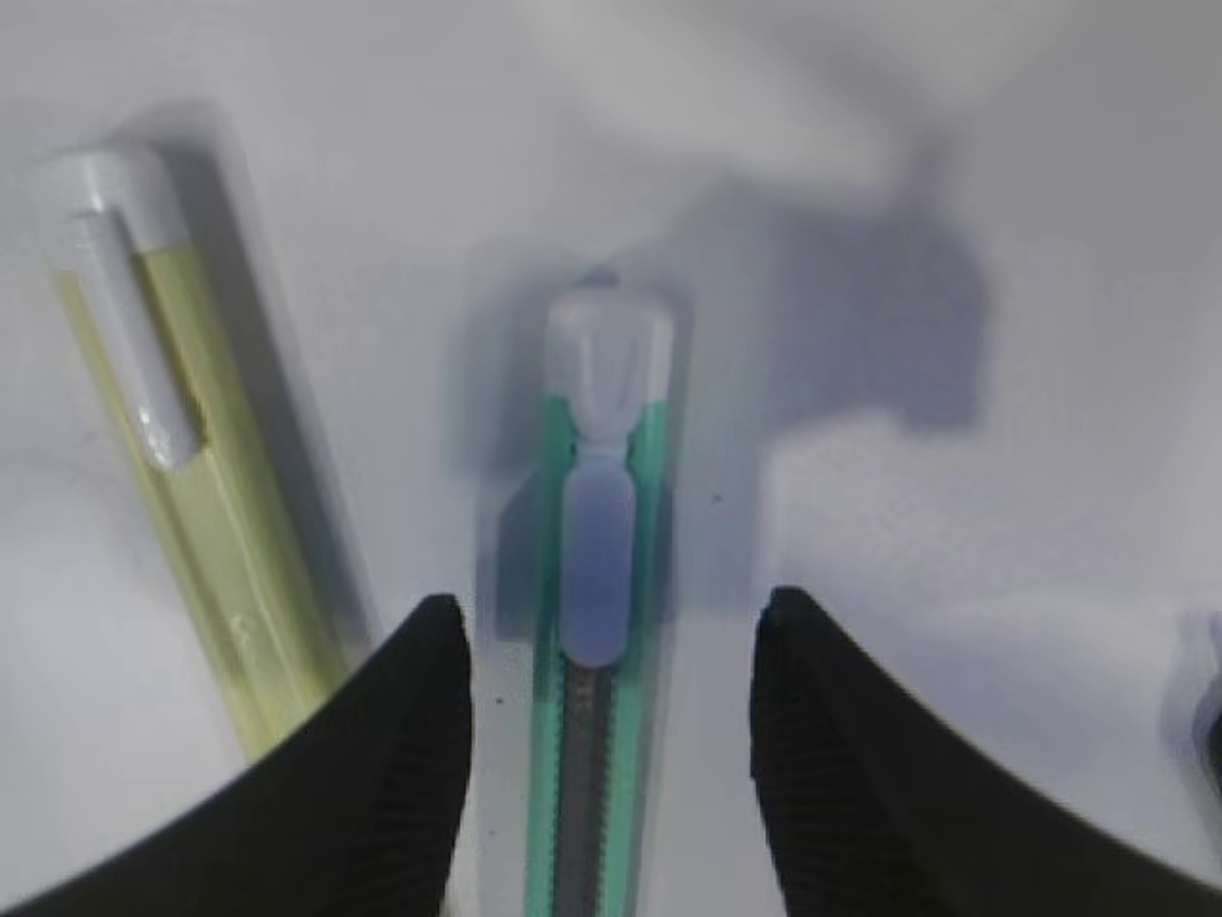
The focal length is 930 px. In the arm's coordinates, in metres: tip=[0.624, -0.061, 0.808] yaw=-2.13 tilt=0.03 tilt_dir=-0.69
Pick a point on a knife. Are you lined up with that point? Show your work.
Knife: at (608, 631)
Going straight down, the gripper lands at: (606, 619)
Gap right in the image ≈ 0.001 m
Gap up in the image ≈ -0.001 m
Image right, in the arm's axes = (cos(yaw), sin(yaw)) = (cos(-2.13), sin(-2.13)) = (-0.531, -0.848)
Image up, in the arm's axes = (-sin(yaw), cos(yaw)) = (0.848, -0.531)
Move = gap right × image right + gap up × image up = 0.001 × (-0.531, -0.848) + (-0.001) × (0.848, -0.531) = (-0.001, 0.000) m
Target = tip + move = (0.624, -0.061) + (-0.001, 0.000) = (0.623, -0.061) m
Length of the move = √((-0.001)² + 0.000²) = 0.001 m
Lined up (within 0.02 m)? 0.001 < 0.02, so yes
